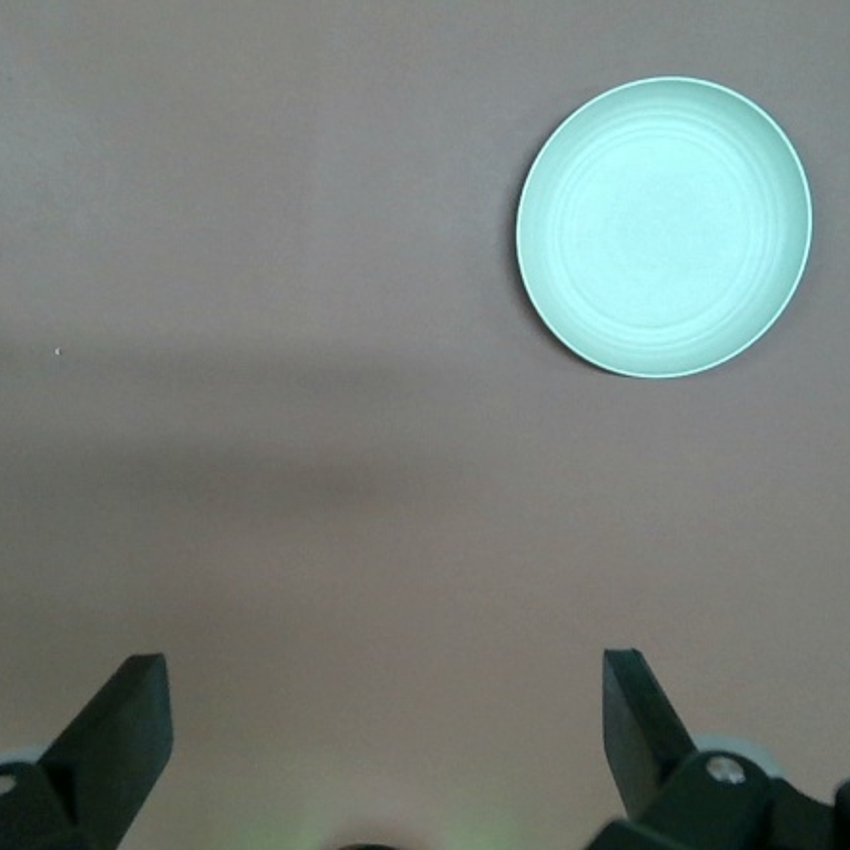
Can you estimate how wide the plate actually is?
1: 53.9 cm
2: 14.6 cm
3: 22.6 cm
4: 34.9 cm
3
